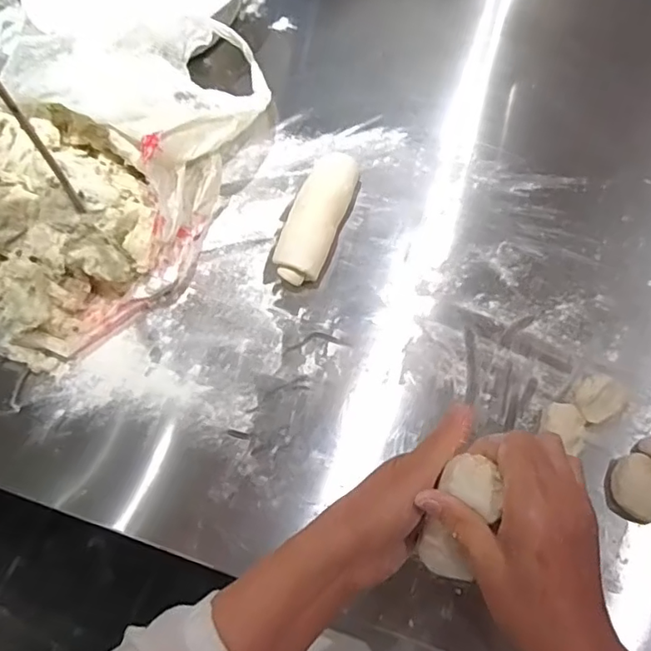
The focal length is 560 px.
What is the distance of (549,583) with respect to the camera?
0.943 ft

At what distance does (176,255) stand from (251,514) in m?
0.256

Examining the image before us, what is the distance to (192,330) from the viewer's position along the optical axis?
0.560 m

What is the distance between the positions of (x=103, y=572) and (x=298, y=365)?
98.2 centimetres

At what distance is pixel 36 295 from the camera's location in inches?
21.37

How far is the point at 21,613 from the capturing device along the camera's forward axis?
123.6cm

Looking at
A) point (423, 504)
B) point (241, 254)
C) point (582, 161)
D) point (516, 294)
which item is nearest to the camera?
point (423, 504)

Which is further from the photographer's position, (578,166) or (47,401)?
(578,166)

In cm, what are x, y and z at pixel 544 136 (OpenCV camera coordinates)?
(68.5, -58.9, 168.8)

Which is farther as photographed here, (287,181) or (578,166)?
(578,166)

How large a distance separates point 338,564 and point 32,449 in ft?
1.105

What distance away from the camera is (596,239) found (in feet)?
1.745

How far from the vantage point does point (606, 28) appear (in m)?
1.466

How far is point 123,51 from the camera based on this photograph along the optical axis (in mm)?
547

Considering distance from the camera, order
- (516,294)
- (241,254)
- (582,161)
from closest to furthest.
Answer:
(516,294) → (241,254) → (582,161)

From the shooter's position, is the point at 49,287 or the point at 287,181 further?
the point at 287,181

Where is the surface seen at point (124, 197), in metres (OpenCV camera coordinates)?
(-0.187, -0.122, 0.555)

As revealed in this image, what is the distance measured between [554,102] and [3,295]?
1598 mm

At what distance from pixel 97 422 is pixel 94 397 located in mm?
24

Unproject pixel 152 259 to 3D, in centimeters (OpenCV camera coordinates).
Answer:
(-15.9, -6.3, 54.7)

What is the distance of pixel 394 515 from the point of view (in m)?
0.335

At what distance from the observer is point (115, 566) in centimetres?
125.6

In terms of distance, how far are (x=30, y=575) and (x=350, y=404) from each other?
108.4cm
